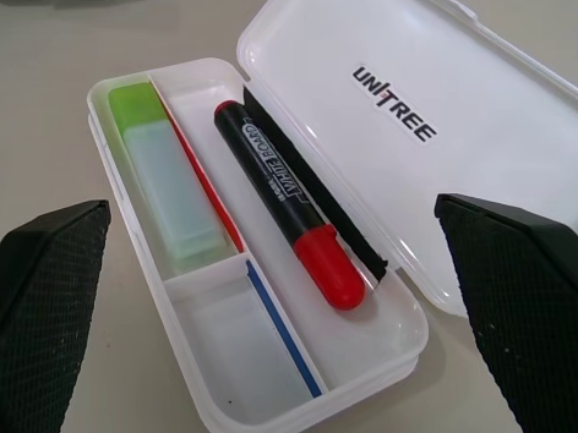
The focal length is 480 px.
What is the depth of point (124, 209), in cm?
22.5
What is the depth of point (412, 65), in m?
0.205
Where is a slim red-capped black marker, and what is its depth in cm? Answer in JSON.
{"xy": [290, 204], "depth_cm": 21.5}
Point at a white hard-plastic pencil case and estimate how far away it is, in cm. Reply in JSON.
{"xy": [365, 129], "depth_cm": 21.6}
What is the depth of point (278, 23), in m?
0.256
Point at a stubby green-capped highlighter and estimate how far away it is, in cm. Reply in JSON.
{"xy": [165, 169], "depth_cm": 23.0}
